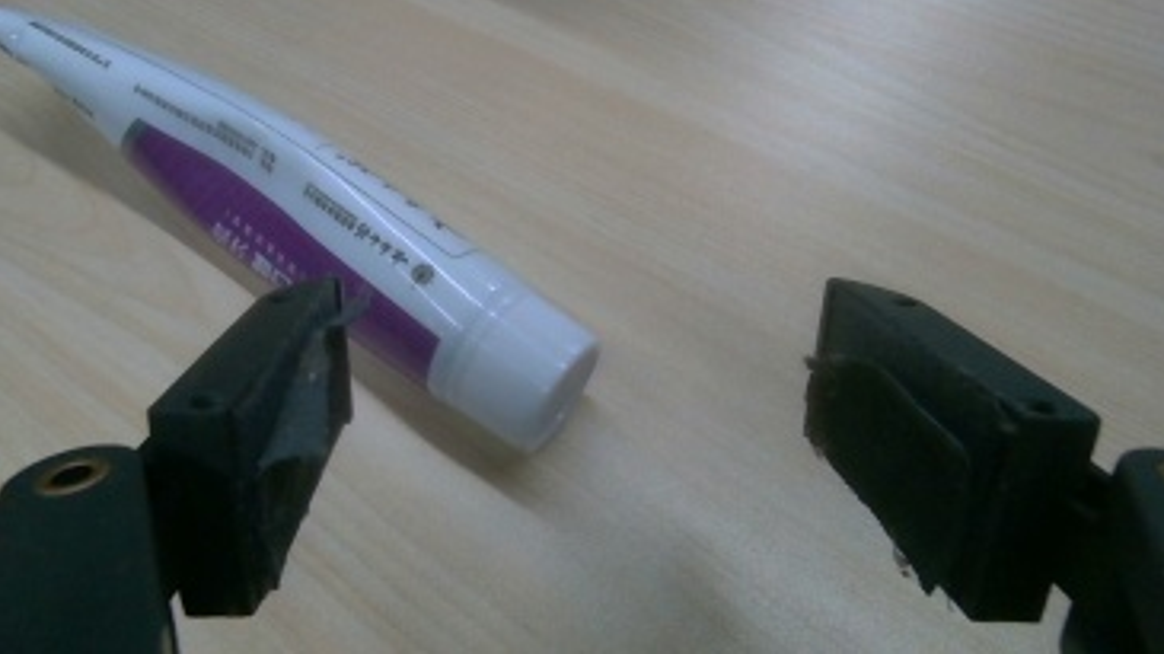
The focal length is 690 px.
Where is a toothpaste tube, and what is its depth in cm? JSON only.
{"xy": [269, 205], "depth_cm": 15.6}
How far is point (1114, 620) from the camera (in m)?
0.061
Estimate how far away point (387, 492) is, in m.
0.143
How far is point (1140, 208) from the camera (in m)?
0.186
